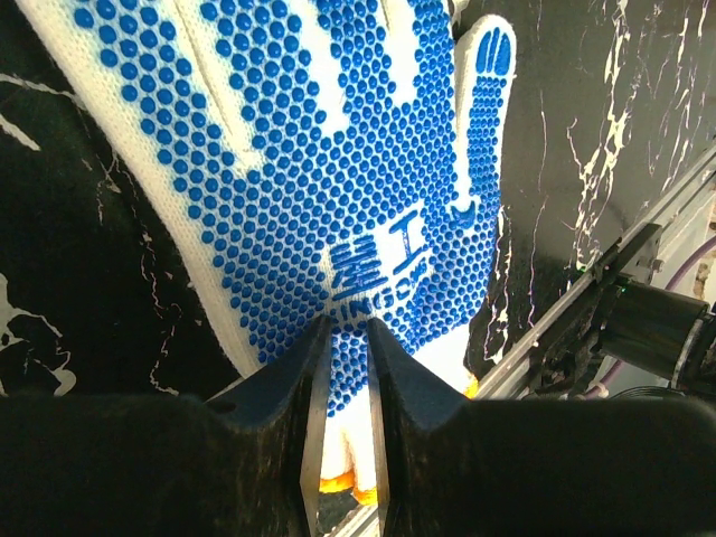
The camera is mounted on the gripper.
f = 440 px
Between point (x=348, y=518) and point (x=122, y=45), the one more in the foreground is point (x=122, y=45).
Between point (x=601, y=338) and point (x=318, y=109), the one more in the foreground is point (x=318, y=109).
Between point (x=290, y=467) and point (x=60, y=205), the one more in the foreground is point (x=290, y=467).
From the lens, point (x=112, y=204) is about 10 cm away.
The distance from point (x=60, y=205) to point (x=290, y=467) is 8 cm.
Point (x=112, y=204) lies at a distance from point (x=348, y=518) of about 18 cm.
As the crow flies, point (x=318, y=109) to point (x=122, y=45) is 5 cm.
